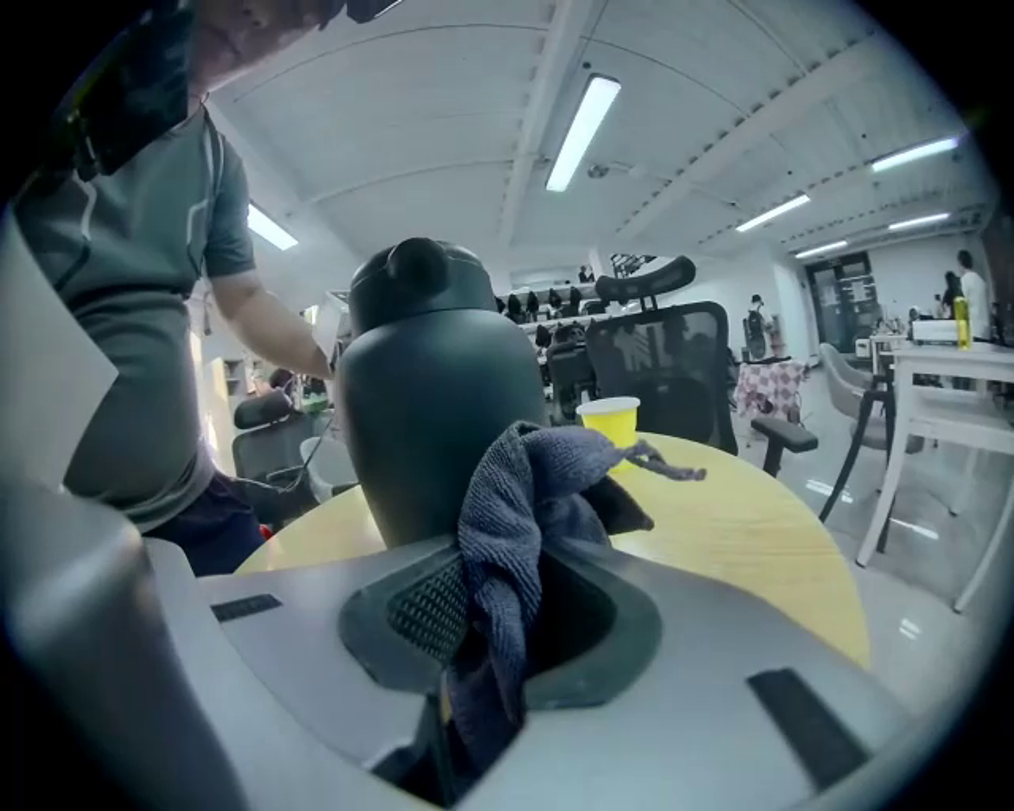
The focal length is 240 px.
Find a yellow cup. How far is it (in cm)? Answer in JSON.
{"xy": [610, 420], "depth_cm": 25.0}
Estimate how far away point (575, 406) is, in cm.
180.0
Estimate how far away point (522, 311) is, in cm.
275.9
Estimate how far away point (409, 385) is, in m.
0.107
